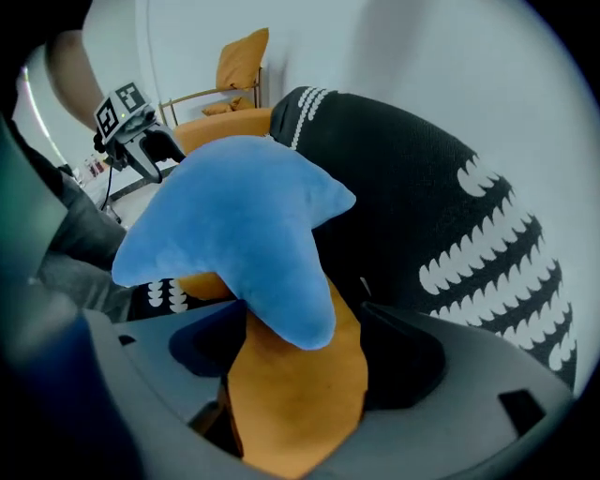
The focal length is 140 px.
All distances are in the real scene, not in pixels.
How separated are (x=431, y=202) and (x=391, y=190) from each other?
0.226 feet

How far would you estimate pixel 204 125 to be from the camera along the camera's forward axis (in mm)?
478

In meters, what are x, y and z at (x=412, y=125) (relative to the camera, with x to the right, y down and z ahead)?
(0.180, -0.180, 0.155)

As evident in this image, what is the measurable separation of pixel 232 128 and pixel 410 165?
744 millimetres

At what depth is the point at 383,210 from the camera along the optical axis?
222 mm

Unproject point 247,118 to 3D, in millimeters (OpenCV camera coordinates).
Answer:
(-257, -565, 532)

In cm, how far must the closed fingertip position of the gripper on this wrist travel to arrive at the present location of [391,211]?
21.1

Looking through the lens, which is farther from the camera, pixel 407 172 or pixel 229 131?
pixel 229 131

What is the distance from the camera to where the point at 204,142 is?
1.738 feet

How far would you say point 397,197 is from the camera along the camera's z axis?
0.196 meters

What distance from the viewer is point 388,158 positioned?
7.89 inches

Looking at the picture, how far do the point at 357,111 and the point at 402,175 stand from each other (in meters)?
0.194

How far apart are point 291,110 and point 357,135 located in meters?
0.440

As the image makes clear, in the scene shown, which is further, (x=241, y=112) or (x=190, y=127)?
(x=241, y=112)

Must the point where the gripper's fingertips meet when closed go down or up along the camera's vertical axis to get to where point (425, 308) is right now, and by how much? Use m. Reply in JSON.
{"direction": "down", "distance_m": 0.053}

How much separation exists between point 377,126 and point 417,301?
0.311 metres

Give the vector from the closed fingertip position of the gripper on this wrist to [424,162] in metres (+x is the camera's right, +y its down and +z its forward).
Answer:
(0.184, -0.160, 0.044)

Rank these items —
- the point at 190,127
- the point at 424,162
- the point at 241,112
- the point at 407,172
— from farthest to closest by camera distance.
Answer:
the point at 241,112 > the point at 190,127 > the point at 407,172 > the point at 424,162

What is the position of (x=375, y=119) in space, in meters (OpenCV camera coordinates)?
(0.144, -0.228, 0.208)

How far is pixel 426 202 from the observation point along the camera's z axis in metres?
0.157

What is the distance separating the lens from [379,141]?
21.0 centimetres

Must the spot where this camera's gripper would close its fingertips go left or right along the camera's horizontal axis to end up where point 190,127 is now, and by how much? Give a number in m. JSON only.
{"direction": "left", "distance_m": 0.507}

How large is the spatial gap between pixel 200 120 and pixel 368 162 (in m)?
0.784

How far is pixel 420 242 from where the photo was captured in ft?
0.556

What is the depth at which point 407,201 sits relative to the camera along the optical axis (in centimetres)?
18.3

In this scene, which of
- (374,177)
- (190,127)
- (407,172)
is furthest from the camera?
(190,127)

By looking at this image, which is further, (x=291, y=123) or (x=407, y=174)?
(x=291, y=123)
